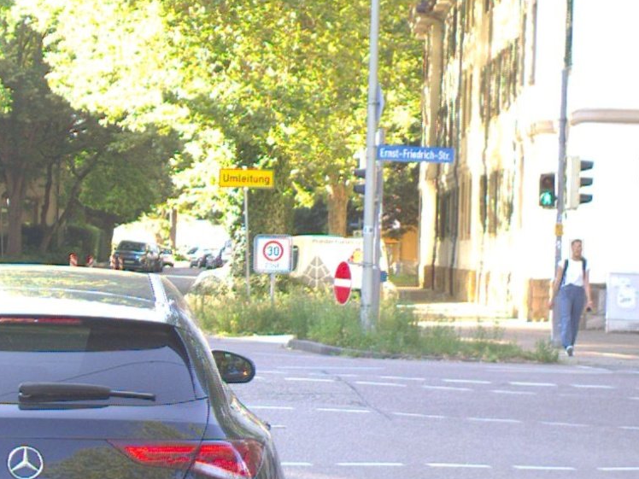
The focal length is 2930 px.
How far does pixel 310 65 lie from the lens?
5860 centimetres

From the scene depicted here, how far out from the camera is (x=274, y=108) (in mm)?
55492

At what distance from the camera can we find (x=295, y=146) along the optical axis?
6007cm

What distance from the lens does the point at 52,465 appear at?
874cm

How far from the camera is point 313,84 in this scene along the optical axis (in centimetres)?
5587

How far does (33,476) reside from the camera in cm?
875

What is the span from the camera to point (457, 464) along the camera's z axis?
20.0m

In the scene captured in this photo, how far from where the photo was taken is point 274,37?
58.9 metres
